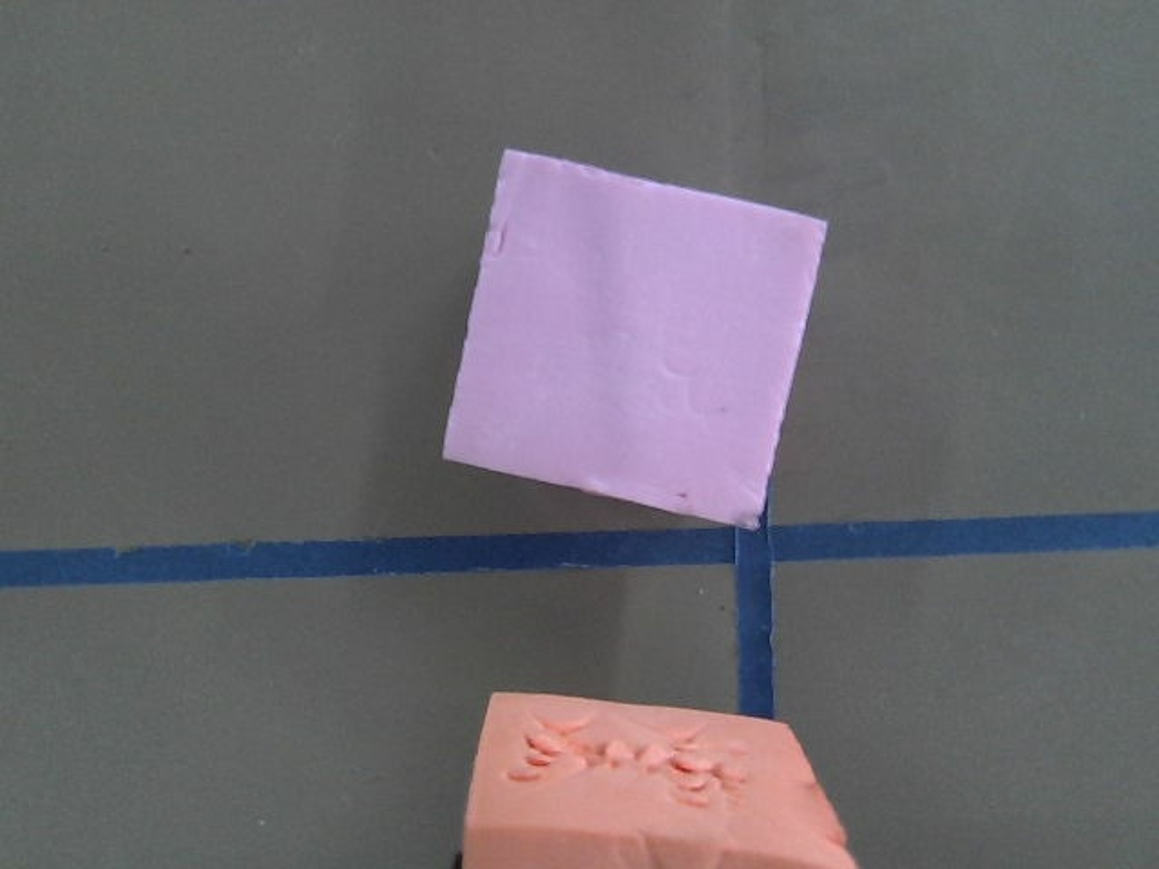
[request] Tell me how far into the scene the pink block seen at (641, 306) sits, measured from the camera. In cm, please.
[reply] 15.8cm
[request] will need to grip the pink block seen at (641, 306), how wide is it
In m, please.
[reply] 0.061m
